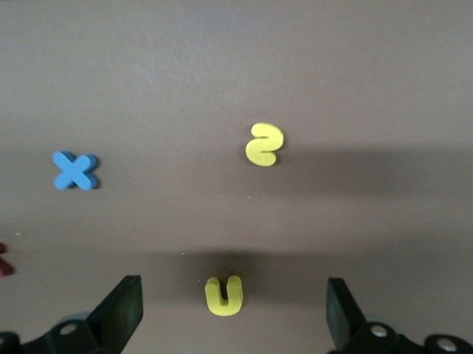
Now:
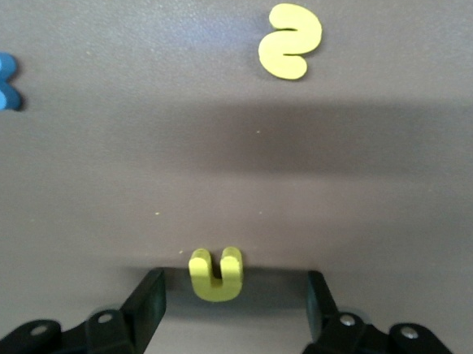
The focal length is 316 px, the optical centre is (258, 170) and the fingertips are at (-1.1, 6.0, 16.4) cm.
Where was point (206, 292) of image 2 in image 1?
[217, 309]
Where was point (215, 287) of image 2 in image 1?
[223, 305]
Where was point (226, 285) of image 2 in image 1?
[231, 303]
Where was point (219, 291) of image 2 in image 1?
[226, 308]
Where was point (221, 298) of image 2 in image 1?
[228, 313]
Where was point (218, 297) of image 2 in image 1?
[225, 312]
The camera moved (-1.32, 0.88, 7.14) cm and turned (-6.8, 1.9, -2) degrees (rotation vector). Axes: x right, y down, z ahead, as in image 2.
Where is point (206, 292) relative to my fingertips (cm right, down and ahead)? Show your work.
In image 1: (217, 309)
Lens distortion: small
Corrected for the turn = (217, 309) rotated by (6.8, -1.9, 2) degrees = (204, 265)
Disparity in y = 265 - 292 = -27 px
Pixels from centre = 265 - 170 = 95 px
Depth = (focal length * move down - pixels from centre * move ahead) / disparity = (316 * 0.88 - 95 * 7.14) / (-27) = (278.08 - 678.3) / (-27) = -400.22 / (-27) = 14.8 cm
Right of the camera = (x - centre x) * depth / focal length = (206 - 258) * 14.8 / 316 = -2.4 cm
Down from the camera = (y - centre y) * depth / focal length = (292 - 170) * 14.8 / 316 = 5.7 cm
Offset = (right, down, depth) - fingertips = (-2.4, 5.7, 14.8) - (-1.1, 6.0, 16.4) = (-1.3, -0.3, -1.6) cm
Would the fingertips close on that exact spot? yes
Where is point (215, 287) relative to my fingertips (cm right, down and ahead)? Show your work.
In image 1: (223, 305)
Lens distortion: small
Corrected for the turn = (223, 305) rotated by (6.8, -1.9, 2) degrees = (210, 262)
Disparity in y = 262 - 287 = -25 px
Pixels from centre = 262 - 170 = 92 px
Depth = (focal length * move down - pixels from centre * move ahead) / disparity = (316 * 0.88 - 92 * 7.14) / (-25) = (278.08 - 656.88) / (-25) = -378.8 / (-25) = 15.2 cm
Right of the camera = (x - centre x) * depth / focal length = (215 - 258) * 15.2 / 316 = -2.1 cm
Down from the camera = (y - centre y) * depth / focal length = (287 - 170) * 15.2 / 316 = 5.6 cm
Offset = (right, down, depth) - fingertips = (-2.1, 5.6, 15.2) - (-1.1, 6.0, 16.4) = (-1.0, -0.4, -1.2) cm
Would the fingertips close on that exact spot? yes
